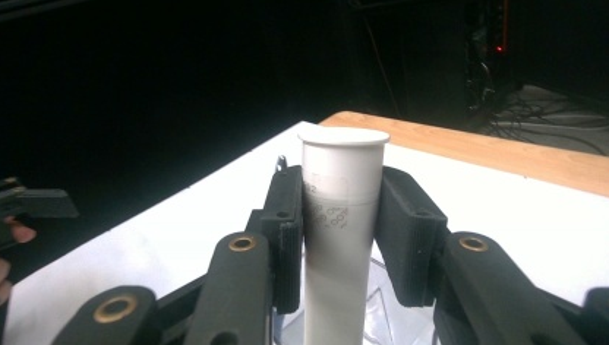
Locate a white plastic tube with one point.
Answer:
(340, 237)

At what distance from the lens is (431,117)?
163.3 cm

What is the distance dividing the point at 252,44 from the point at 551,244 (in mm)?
963

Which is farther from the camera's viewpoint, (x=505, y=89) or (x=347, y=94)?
(x=505, y=89)

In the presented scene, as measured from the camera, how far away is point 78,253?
0.443 m

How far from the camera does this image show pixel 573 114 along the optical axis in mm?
1598

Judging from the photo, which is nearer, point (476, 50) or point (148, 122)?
point (148, 122)

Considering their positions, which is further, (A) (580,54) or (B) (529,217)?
(A) (580,54)

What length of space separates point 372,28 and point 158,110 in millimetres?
969

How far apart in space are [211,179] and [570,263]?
18.12 inches

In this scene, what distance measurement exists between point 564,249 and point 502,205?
0.215 ft

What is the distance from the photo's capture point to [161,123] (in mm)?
857

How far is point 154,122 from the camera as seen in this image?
84.3 centimetres

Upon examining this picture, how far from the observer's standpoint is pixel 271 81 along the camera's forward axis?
1.090 metres

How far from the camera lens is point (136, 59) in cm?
79.0

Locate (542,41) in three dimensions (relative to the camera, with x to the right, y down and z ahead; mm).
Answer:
(1141, -629, 1509)

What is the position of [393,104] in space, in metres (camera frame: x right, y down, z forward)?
(0.446, -0.342, 1.598)

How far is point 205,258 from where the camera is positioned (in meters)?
0.365
